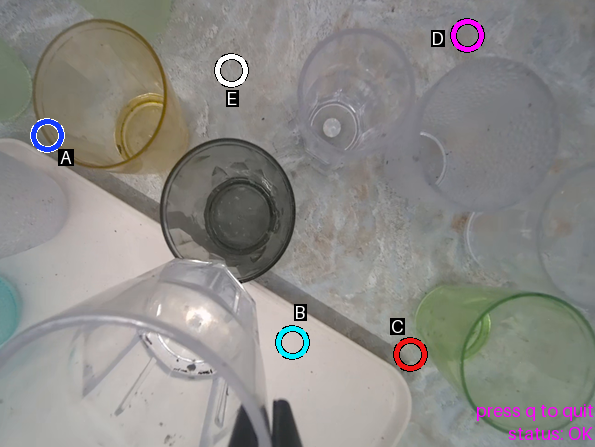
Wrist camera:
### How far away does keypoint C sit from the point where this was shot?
~253 millimeters.

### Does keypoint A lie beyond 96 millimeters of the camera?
Yes.

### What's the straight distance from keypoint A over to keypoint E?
~137 millimeters.

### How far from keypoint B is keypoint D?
~257 millimeters.

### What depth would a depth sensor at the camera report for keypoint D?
~259 millimeters.

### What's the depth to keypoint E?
~244 millimeters.

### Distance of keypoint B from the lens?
~242 millimeters.

